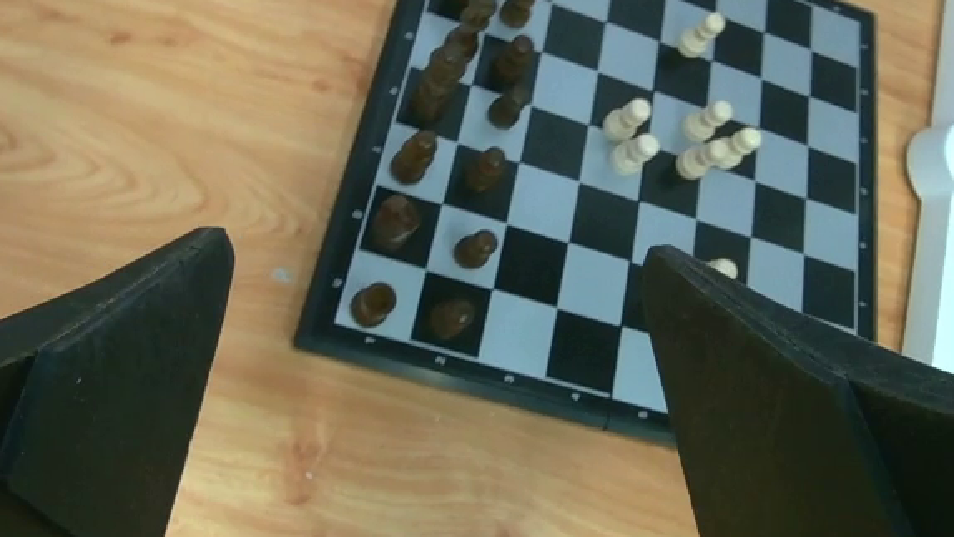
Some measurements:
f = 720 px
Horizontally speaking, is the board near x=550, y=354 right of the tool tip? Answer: yep
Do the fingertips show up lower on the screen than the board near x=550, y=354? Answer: nope
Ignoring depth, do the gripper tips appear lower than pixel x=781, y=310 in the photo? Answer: nope
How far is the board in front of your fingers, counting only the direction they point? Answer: 60 millimeters
